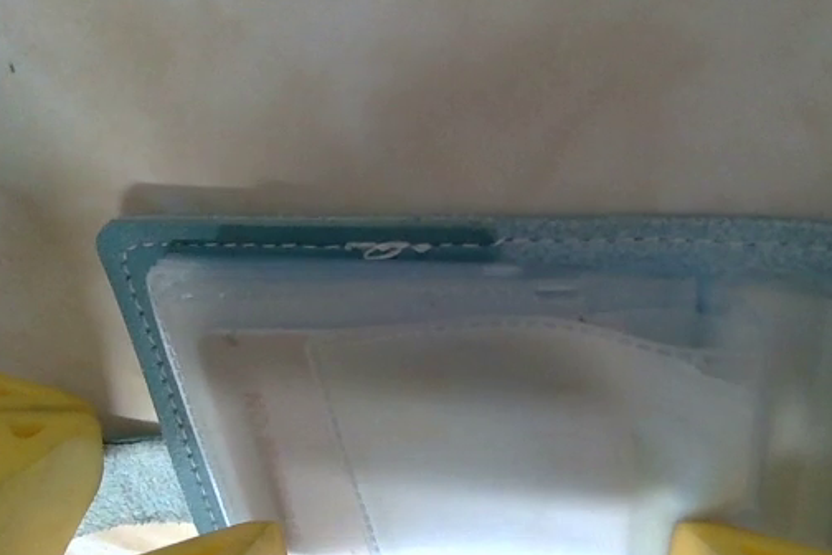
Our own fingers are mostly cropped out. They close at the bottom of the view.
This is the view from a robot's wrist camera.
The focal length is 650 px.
Q1. Lateral offset, tool tip to the pale credit card at (x=494, y=531), in millimetres? A rough figure will do. Positive means right.
A1. +2

Q2. Relative to the claw's center line in the wrist camera, how far up or down is the pale credit card at (x=494, y=531), in millimetres? A rough figure will do. Positive means up.
A2. +2

